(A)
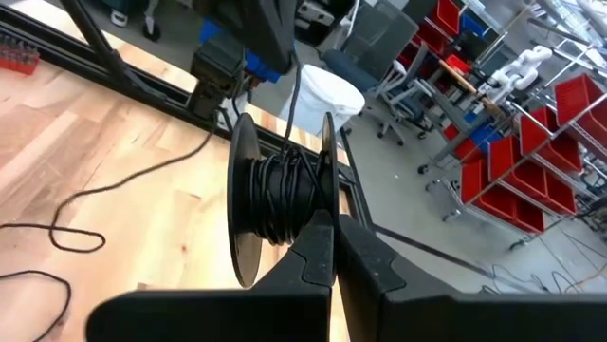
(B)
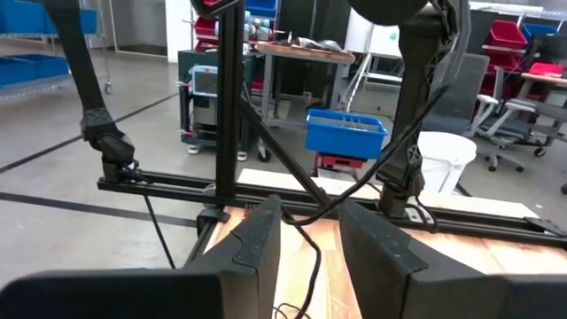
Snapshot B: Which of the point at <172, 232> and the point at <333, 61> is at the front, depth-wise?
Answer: The point at <172, 232>.
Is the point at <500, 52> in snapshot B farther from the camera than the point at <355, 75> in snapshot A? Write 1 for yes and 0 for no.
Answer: 1
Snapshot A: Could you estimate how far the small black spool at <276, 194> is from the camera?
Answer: About 0.4 ft.
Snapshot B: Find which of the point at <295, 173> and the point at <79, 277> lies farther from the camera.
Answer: The point at <295, 173>.
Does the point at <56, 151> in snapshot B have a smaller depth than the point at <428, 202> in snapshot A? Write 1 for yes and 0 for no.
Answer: 1
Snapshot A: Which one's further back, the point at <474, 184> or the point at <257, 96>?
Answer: The point at <474, 184>.
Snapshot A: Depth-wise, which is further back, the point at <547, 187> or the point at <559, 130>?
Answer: The point at <547, 187>.
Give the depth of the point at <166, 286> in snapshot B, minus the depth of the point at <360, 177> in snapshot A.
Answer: -8.2 ft.
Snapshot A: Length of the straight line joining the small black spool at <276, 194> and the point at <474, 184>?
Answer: About 10.2 ft.
